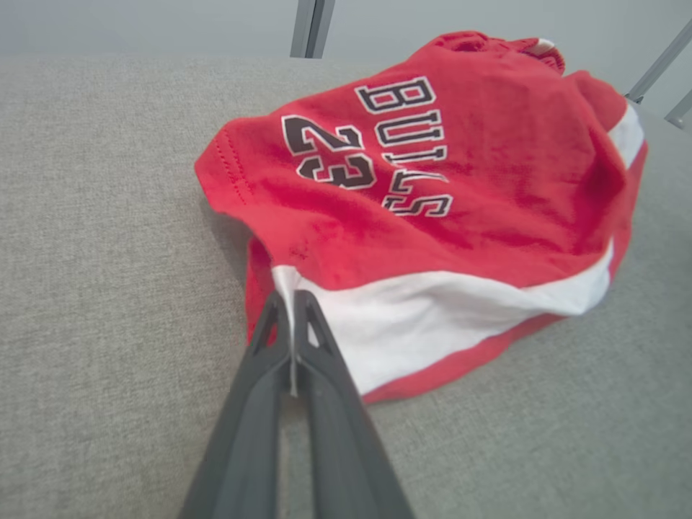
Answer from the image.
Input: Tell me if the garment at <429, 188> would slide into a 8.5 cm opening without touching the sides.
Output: No.
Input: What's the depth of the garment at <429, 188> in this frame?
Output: Maybe 14.0 cm.
